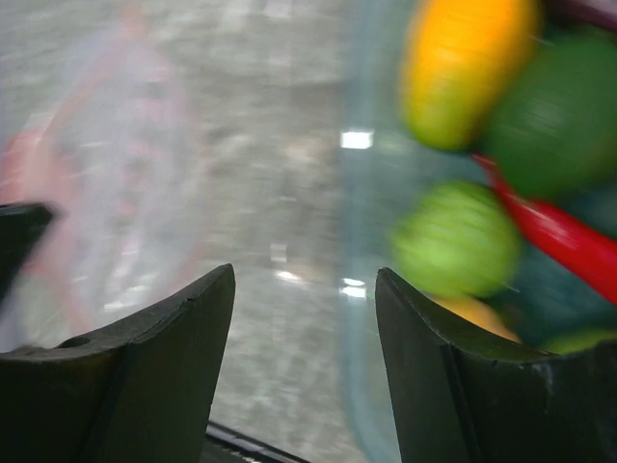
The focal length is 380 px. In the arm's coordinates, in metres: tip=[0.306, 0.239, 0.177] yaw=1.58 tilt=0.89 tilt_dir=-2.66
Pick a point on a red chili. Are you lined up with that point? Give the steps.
Red chili: at (573, 243)
Spot straight below the gripper: (391, 242)
Error right in the picture ≈ 0.098 m
Error up in the picture ≈ 0.003 m
Picture right, in the arm's axes = (cos(yaw), sin(yaw)) = (cos(1.58), sin(1.58)) = (-0.009, 1.000)
Picture up, in the arm's axes = (-sin(yaw), cos(yaw)) = (-1.000, -0.009)
Move = error right × picture right + error up × picture up = 0.098 × (-0.009, 1.000) + 0.003 × (-1.000, -0.009) = (-0.004, 0.098) m
Goal = tip + move = (0.306, 0.239) + (-0.004, 0.098) = (0.302, 0.337) m
Length of the move = √((-0.004)² + 0.098²) = 0.098 m
Lined up (within 0.02 m)? 0.098 ≥ 0.02, so no
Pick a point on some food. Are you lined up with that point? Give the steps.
Food: at (469, 45)
Spot straight below the gripper: (391, 242)
Error right in the picture ≈ 0.043 m
Error up in the picture ≈ 0.111 m
Picture right, in the arm's axes = (cos(yaw), sin(yaw)) = (cos(1.58), sin(1.58)) = (-0.009, 1.000)
Picture up, in the arm's axes = (-sin(yaw), cos(yaw)) = (-1.000, -0.009)
Move = error right × picture right + error up × picture up = 0.043 × (-0.009, 1.000) + 0.111 × (-1.000, -0.009) = (-0.111, 0.042) m
Goal = tip + move = (0.306, 0.239) + (-0.111, 0.042) = (0.195, 0.281) m
Length of the move = √((-0.111)² + 0.042²) = 0.119 m
Lined up (within 0.02 m)? 0.119 ≥ 0.02, so no
